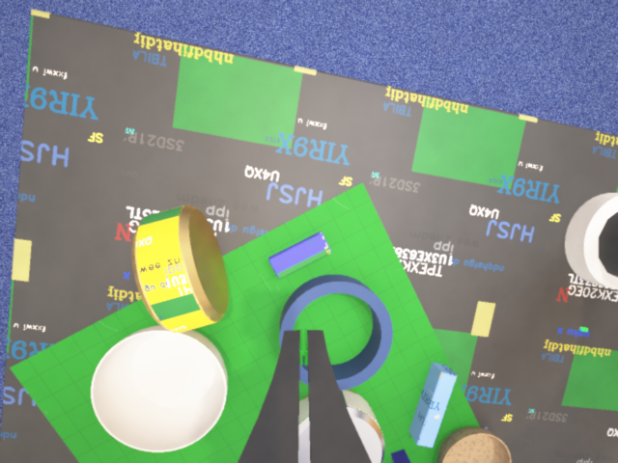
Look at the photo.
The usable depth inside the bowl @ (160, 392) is 31 mm.
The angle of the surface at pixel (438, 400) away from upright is 89 deg.
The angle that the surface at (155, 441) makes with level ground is 82 deg.
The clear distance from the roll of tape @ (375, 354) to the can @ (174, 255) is 47 mm.
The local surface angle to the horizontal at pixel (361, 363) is 89 deg.
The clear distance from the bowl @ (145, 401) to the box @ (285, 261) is 73 mm.
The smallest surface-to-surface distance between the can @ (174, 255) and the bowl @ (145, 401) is 8 mm.
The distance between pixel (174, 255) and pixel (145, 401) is 166 mm.
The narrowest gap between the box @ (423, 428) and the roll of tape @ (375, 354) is 57 mm.
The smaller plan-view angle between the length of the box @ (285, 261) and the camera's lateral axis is 26 deg.
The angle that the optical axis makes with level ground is 81 deg.
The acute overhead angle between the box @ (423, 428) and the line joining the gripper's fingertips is 74 deg.
